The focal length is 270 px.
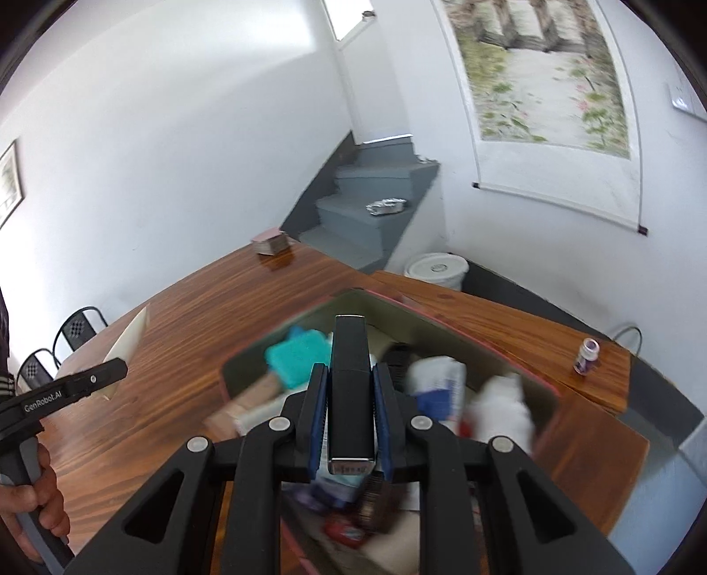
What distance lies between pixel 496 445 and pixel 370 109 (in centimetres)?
206.4

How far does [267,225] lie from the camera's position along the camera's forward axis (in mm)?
1905

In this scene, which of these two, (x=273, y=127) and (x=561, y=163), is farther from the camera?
(x=273, y=127)

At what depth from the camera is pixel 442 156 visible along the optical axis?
117.8 cm

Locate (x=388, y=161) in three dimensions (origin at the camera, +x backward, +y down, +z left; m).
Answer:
(-1.659, -0.967, -0.271)

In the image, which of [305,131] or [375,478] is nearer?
[375,478]

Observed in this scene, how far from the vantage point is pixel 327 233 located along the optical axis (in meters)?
1.915

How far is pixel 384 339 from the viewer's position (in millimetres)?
303

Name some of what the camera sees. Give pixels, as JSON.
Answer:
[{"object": "small bottle", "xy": [587, 356]}]

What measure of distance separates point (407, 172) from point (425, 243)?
400mm

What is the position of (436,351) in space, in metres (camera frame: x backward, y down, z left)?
(-0.243, 0.045, -0.082)

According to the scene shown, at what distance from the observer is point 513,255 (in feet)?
3.485

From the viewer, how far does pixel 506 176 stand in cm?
89.1

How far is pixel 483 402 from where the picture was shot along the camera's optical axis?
0.150m

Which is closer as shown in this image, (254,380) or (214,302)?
(254,380)

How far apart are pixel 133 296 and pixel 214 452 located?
2.213m

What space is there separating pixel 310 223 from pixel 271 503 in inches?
83.61

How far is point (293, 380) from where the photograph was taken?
0.566 ft
